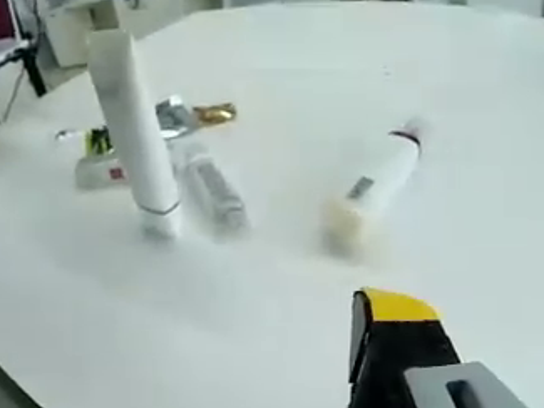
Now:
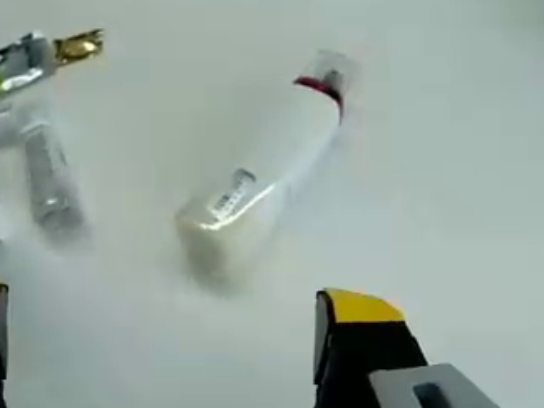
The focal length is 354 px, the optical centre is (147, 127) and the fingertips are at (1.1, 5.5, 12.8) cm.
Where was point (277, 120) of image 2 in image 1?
[380, 153]
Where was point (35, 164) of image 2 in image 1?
[211, 179]
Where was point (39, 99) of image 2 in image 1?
[196, 143]
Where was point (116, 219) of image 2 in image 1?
[269, 221]
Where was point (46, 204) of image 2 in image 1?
[227, 203]
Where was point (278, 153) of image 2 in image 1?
[383, 172]
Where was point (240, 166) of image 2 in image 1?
[362, 175]
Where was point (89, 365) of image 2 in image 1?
[257, 312]
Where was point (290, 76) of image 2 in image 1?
[384, 130]
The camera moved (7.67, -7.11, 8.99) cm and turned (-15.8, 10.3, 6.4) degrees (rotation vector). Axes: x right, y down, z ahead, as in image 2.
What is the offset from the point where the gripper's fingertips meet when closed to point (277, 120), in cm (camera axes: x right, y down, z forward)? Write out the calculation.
Same point in image 1: (380, 153)
Lens distortion: significant, but it mostly cancels in the depth
Without the rotation = (380, 153) rotated by (15.8, -10.3, -6.4) degrees = (298, 35)
Parallax in y = 35 - 120 = -85 px
Pixels from centre = 35 - 127 = -92 px
Depth = (focal length · move down - pixels from centre · move ahead) / parallax = (354 · (-7.11) - (-92) · 8.99) / (-85) = (-2516.94 - (-827.08)) / (-85) = -1689.86 / (-85) = 19.9 cm
Right of the camera ≈ 7.7 cm
Down from the camera ≈ -0.4 cm
From the fingertips = (right, down, depth) - fingertips = (7.7, -0.4, 19.9) - (1.1, 5.5, 12.8) = (6.6, -5.9, 7.1) cm
Between the fingers? no
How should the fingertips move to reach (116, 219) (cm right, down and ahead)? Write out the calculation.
Same point in image 1: (269, 221)
Lens distortion: small
Without the rotation = (269, 221) rotated by (15.8, -10.3, -6.4) degrees = (202, 110)
Parallax in y = 110 - 219 = -109 px
Pixels from centre = 110 - 127 = -17 px
Depth = (focal length · move down - pixels from centre · move ahead) / parallax = (354 · (-7.11) - (-17) · 8.99) / (-109) = (-2516.94 - (-152.83)) / (-109) = -2364.11 / (-109) = 21.7 cm
Right of the camera ≈ -1.9 cm
Down from the camera ≈ 5.8 cm
From the fingertips = (right, down, depth) - fingertips = (-1.9, 5.8, 21.7) - (1.1, 5.5, 12.8) = (-3.0, 0.3, 8.9) cm
Between the fingers? no
